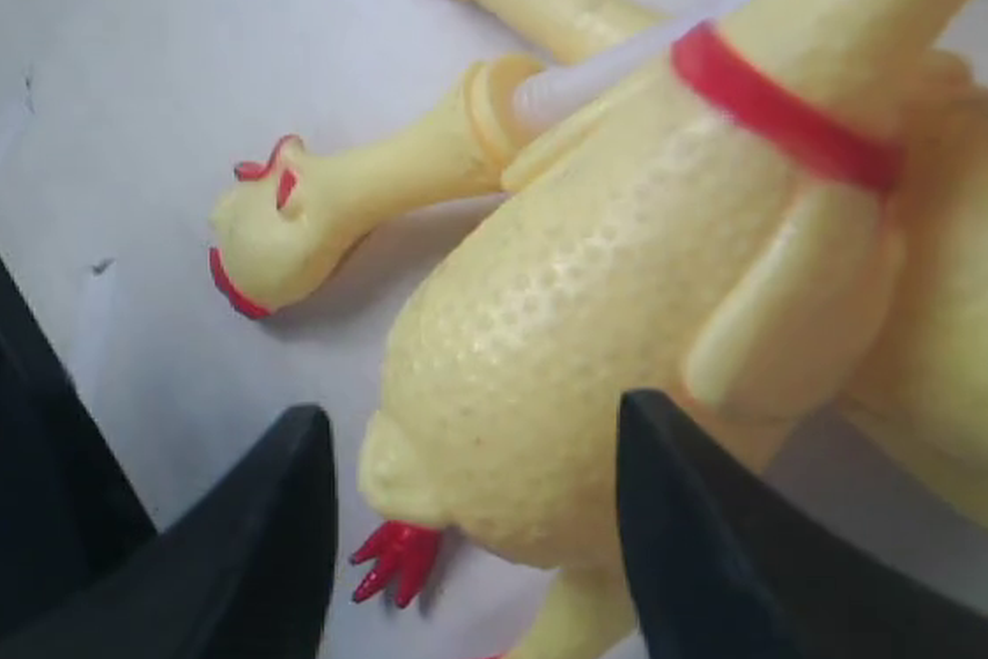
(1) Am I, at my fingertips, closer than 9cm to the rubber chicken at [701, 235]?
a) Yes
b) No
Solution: a
